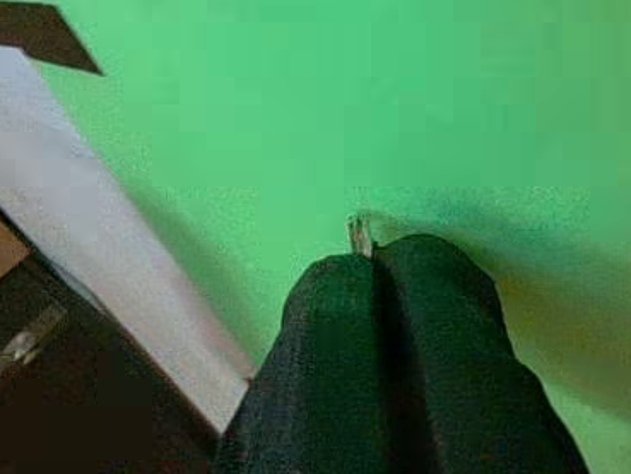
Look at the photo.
The distance from the camera to the point at (392, 158) is 88 mm.
The distance from the camera to the point at (324, 156) is 100 mm.
The distance from the camera to the point at (539, 106) is 67 mm.
The distance from the camera to the point at (423, 201) is 90 mm.
